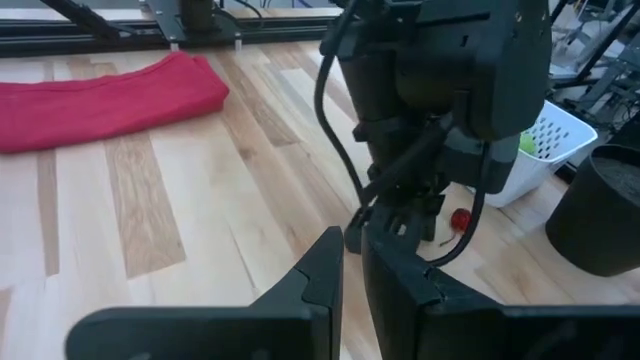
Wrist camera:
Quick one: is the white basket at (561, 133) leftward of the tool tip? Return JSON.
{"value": false}
